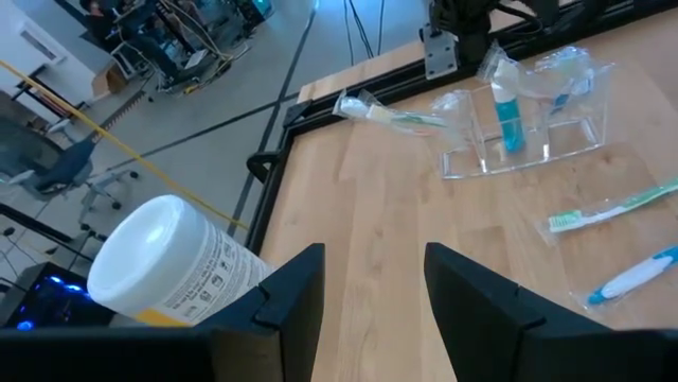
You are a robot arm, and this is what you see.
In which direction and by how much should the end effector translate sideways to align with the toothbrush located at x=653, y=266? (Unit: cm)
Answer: 24.7 to the right
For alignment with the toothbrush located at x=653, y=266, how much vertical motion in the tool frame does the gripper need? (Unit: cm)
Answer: 9.7 down
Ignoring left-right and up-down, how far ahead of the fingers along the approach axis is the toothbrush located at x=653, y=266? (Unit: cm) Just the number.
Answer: 14.8
